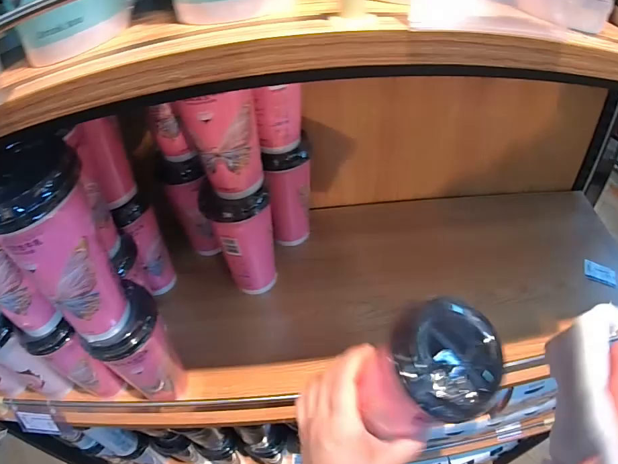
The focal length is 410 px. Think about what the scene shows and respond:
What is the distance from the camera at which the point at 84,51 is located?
0.17 m

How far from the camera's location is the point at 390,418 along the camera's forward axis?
29.3 cm

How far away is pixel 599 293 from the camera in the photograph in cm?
55.5

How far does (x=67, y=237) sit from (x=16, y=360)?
27.2 centimetres

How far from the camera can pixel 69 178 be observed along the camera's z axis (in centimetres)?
24.4

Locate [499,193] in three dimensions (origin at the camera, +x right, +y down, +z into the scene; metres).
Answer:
(0.358, -0.077, 0.719)

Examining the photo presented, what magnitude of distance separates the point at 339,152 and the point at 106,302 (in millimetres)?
426

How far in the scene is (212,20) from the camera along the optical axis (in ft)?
0.56

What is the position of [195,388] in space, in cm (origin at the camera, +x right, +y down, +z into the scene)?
(-14.6, 19.9, 48.7)

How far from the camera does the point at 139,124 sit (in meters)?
0.58

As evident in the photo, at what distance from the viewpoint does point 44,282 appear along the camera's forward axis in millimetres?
268

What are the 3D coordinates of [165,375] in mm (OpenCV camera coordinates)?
(-168, 166, 442)

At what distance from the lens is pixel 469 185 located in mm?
698

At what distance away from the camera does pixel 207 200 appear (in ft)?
1.58
